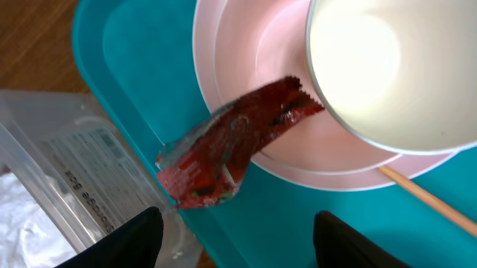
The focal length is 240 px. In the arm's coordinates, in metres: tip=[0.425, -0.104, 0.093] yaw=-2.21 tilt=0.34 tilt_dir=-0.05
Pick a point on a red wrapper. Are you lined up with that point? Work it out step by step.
Red wrapper: pixel (203, 163)
Spot straight below the gripper: (257, 168)
Error right in the image ~ -0.029 m
Error up in the image ~ 0.010 m
Image right, in the arm's axes = (cos(yaw), sin(yaw)) = (cos(-2.21), sin(-2.21)) = (-0.597, -0.803)
Image up, in the arm's axes = (-sin(yaw), cos(yaw)) = (0.803, -0.597)
Move = error right * image right + error up * image up = -0.029 * (-0.597, -0.803) + 0.010 * (0.803, -0.597) = (0.025, 0.017) m
Goal = tip + move = (0.425, -0.104) + (0.025, 0.017) = (0.450, -0.087) m
Length of the move = sqrt(0.025**2 + 0.017**2) = 0.030 m
Lined up (within 0.02 m)? 0.030 >= 0.02, so no
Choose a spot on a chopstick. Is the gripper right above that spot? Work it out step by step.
Chopstick: pixel (421, 193)
Spot straight below the gripper: (257, 168)
Error right in the image ~ 0.097 m
Error up in the image ~ -0.008 m
Image right, in the arm's axes = (cos(yaw), sin(yaw)) = (cos(-2.21), sin(-2.21)) = (-0.597, -0.803)
Image up, in the arm's axes = (-sin(yaw), cos(yaw)) = (0.803, -0.597)
Move = error right * image right + error up * image up = 0.097 * (-0.597, -0.803) + (-0.008) * (0.803, -0.597) = (-0.064, -0.073) m
Goal = tip + move = (0.425, -0.104) + (-0.064, -0.073) = (0.361, -0.177) m
Length of the move = sqrt((-0.064)**2 + (-0.073)**2) = 0.097 m
Lined up (within 0.02 m)? 0.097 >= 0.02, so no
